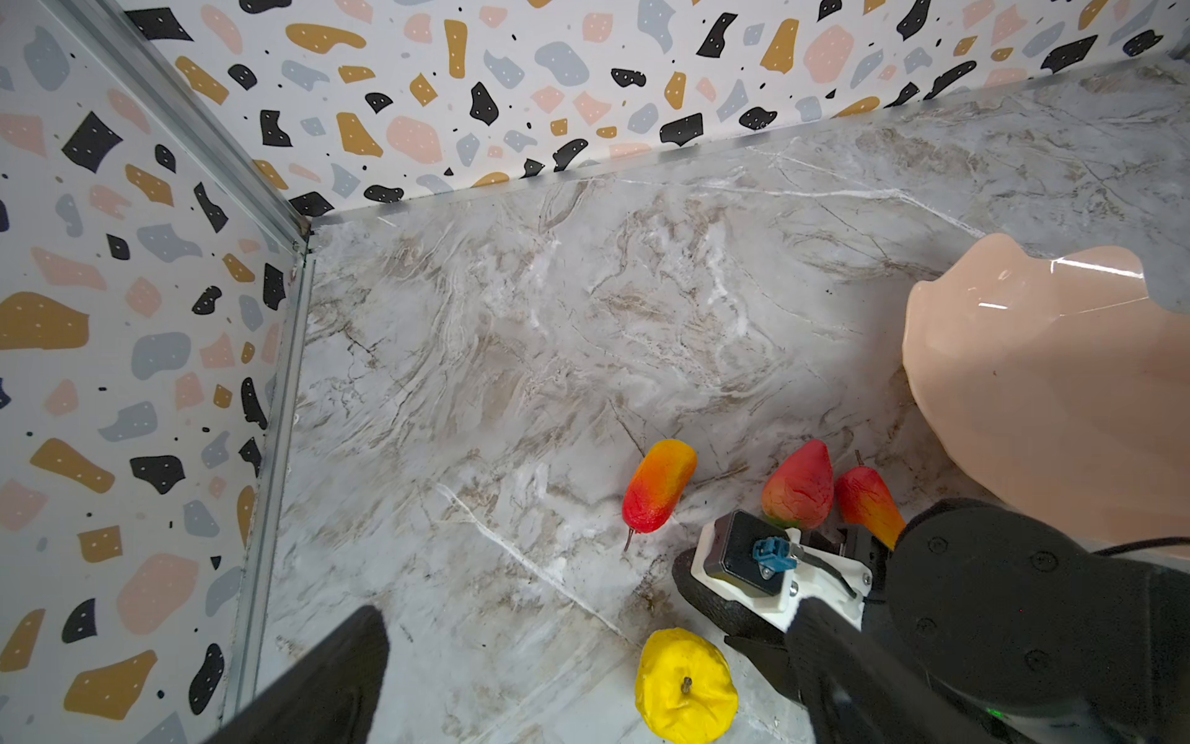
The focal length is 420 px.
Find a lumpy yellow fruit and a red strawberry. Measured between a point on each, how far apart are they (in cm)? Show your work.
Lumpy yellow fruit: at (688, 699), depth: about 26.1 cm
Red strawberry: at (799, 494), depth: about 31.4 cm
Offset across the image: about 14.5 cm
Depth offset = 31.4 - 26.1 = 5.3 cm
Total distance = sqrt(offset across the image^2 + depth offset^2) = sqrt(14.5^2 + 5.3^2) = 15.4 cm
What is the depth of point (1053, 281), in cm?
36.6
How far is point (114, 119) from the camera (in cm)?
37.1
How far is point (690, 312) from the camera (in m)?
0.44
